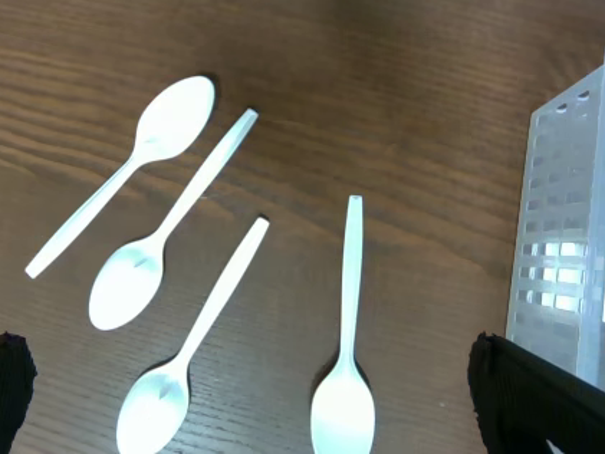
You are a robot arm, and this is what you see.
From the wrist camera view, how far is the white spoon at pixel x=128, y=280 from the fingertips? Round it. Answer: Roughly 8 inches.
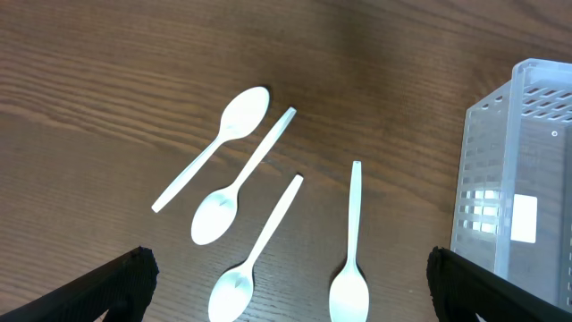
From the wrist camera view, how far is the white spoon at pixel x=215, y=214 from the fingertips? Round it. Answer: Roughly 8 inches.
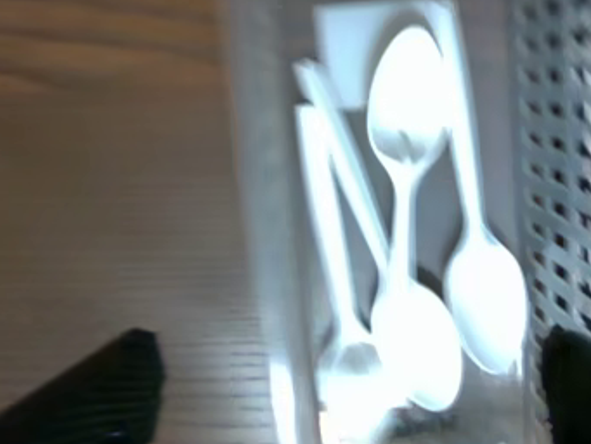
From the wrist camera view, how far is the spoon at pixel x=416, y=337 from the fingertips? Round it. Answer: Roughly 7 inches.
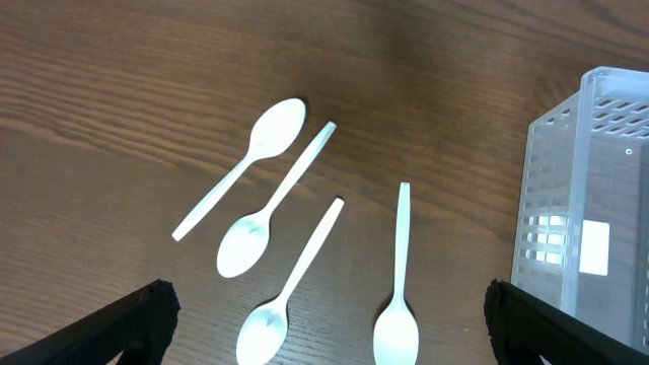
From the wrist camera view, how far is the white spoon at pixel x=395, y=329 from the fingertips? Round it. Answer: Roughly 9 inches.
